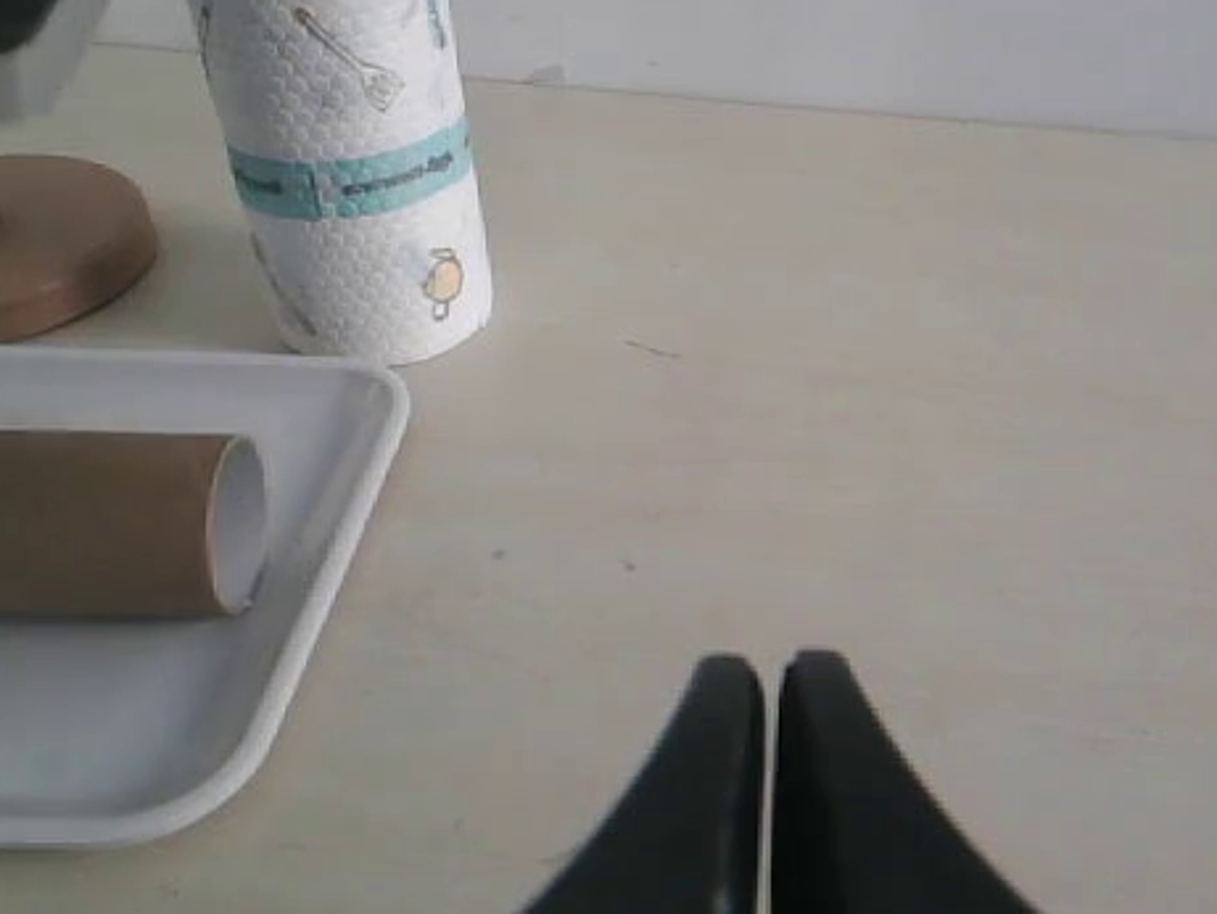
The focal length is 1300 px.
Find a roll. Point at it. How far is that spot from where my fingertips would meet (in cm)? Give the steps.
Where the fingertips would meet: at (777, 745), depth ≈ 12.0 cm
Roll: at (339, 83), depth ≈ 40.8 cm
Forward = object depth - fingertip depth = 40.8 - 12.0 = 28.8 cm
Right of the fingertips ≈ -13.8 cm
Down from the fingertips ≈ -13.0 cm
Distance = √(forward² + right² + down²) = √(28.8² + (-13.8)² + (-13.0)²) = 34.5 cm
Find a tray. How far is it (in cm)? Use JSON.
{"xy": [104, 717], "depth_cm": 33.5}
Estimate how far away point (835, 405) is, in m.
0.456
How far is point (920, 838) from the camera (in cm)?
8.4
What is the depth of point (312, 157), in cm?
41.9
